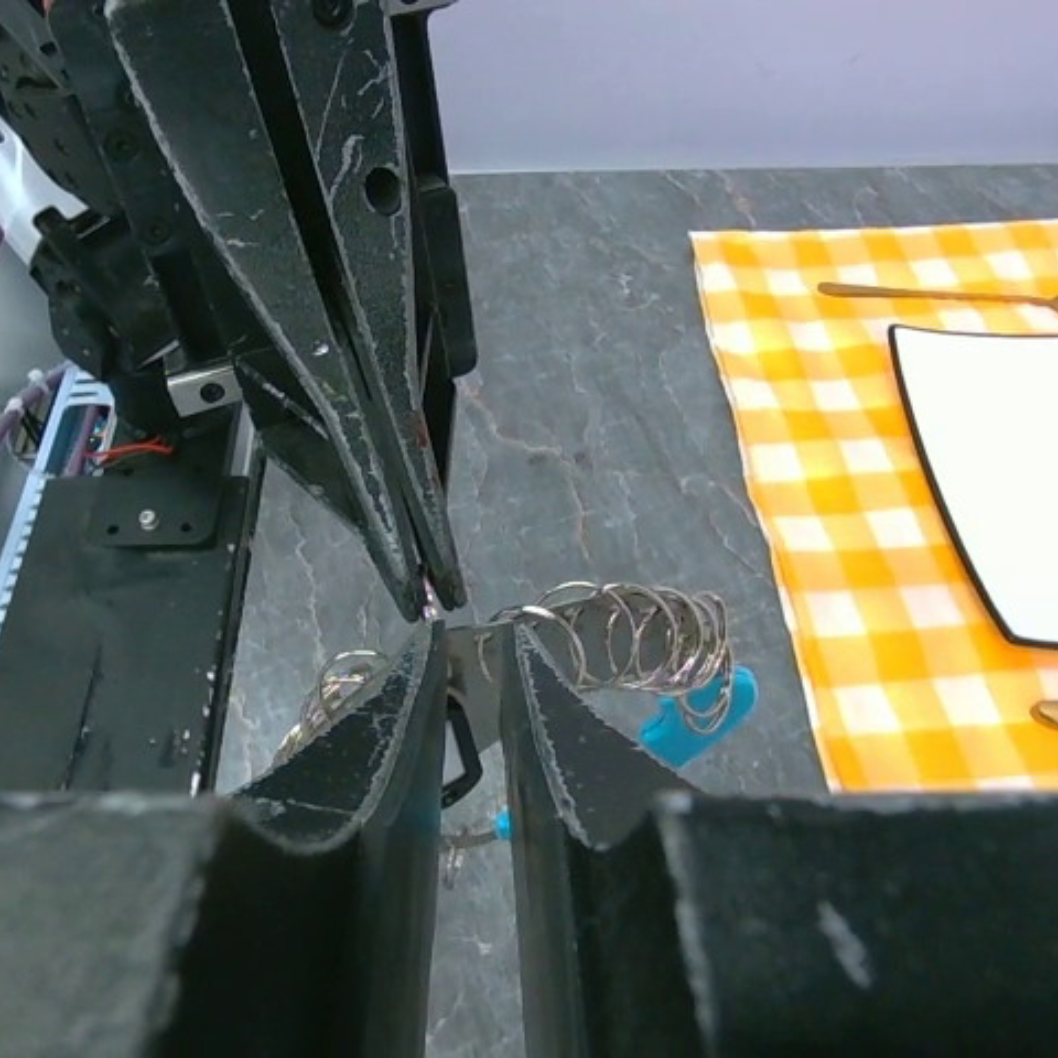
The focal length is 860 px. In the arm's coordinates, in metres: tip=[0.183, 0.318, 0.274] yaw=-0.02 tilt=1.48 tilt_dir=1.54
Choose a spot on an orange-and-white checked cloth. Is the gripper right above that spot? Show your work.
Orange-and-white checked cloth: at (922, 695)
Spot straight below the gripper: (472, 939)
Gap right in the image ≈ 0.217 m
Gap up in the image ≈ 0.102 m
Image right, in the arm's axes = (cos(yaw), sin(yaw)) = (cos(-0.02), sin(-0.02)) = (1.000, -0.020)
Image up, in the arm's axes = (-sin(yaw), cos(yaw)) = (0.020, 1.000)
Move = gap right × image right + gap up × image up = 0.217 × (1.000, -0.020) + 0.102 × (0.020, 1.000) = (0.219, 0.098) m
New position = tip + move = (0.183, 0.318) + (0.219, 0.098) = (0.402, 0.416) m
Length of the move = √(0.219² + 0.098²) = 0.240 m
Lined up (within 0.02 m)? 0.240 ≥ 0.02, so no
